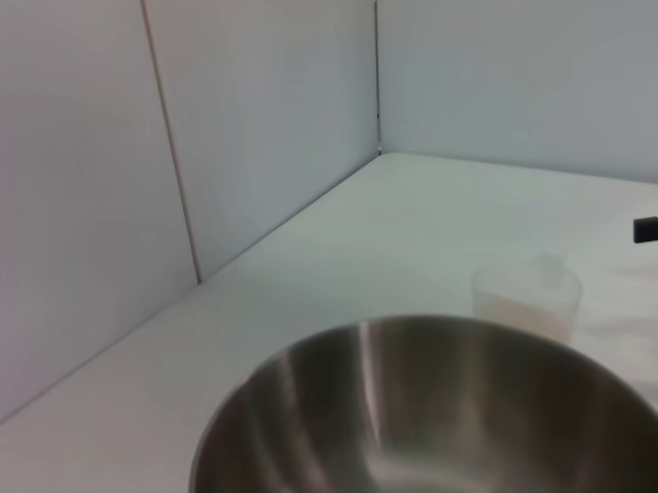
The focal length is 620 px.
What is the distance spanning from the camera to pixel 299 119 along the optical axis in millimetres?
694

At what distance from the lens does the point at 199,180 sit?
0.57m

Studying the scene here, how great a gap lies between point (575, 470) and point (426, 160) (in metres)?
0.56

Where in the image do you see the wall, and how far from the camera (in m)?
[258, 135], 0.634 m

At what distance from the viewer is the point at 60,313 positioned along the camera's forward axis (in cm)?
47.7

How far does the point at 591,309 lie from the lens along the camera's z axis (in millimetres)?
529

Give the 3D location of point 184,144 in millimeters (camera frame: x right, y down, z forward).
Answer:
(-120, -92, 546)

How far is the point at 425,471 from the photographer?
387 mm

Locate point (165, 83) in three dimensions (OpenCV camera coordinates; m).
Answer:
(-0.128, -0.135, 0.512)

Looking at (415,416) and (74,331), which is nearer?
(415,416)

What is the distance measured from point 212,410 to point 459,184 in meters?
0.45

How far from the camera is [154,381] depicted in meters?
0.50

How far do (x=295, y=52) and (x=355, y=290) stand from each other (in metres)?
0.26

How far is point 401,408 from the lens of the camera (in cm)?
39.6

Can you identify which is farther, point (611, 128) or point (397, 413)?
point (611, 128)

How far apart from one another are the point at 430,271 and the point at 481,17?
0.33 m

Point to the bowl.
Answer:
[432,412]

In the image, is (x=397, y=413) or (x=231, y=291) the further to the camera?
(x=231, y=291)

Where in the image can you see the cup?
(526, 298)

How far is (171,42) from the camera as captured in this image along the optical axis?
1.668 ft
